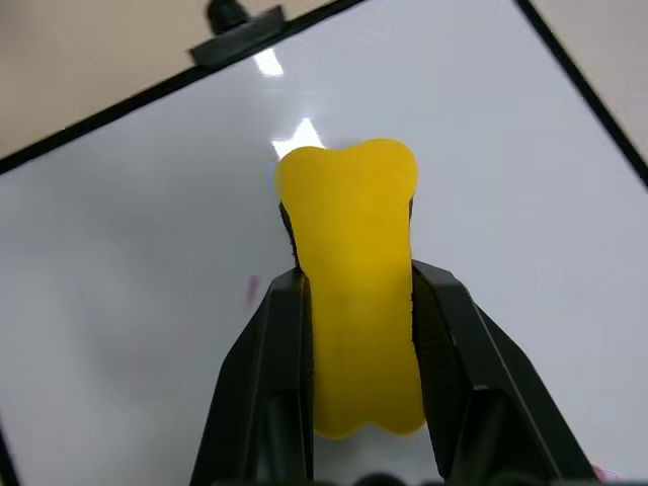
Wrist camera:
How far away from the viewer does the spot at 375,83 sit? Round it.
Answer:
12 centimeters
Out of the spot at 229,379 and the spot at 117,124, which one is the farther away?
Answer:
The spot at 117,124
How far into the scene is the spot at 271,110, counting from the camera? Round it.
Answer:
12 centimeters
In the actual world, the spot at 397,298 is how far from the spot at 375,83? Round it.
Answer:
7 centimeters
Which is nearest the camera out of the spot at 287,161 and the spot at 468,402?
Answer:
The spot at 468,402
